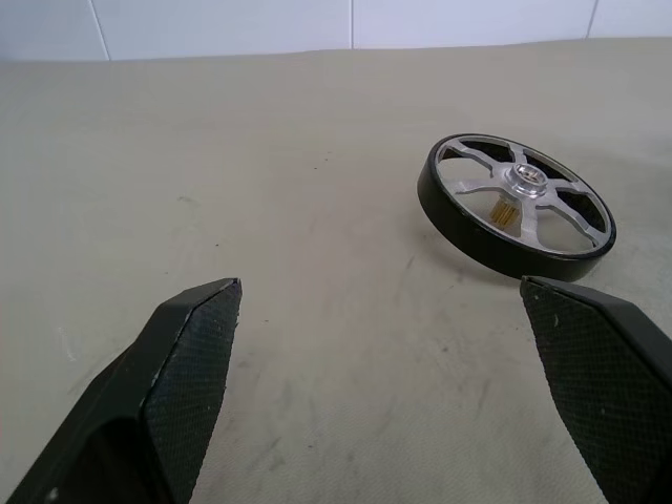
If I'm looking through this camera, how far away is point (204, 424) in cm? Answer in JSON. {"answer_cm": 7.8}
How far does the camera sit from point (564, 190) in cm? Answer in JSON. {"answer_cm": 18.3}
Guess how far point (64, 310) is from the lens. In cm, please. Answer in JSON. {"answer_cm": 15.4}
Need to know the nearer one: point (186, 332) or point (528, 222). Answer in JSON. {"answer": "point (186, 332)"}
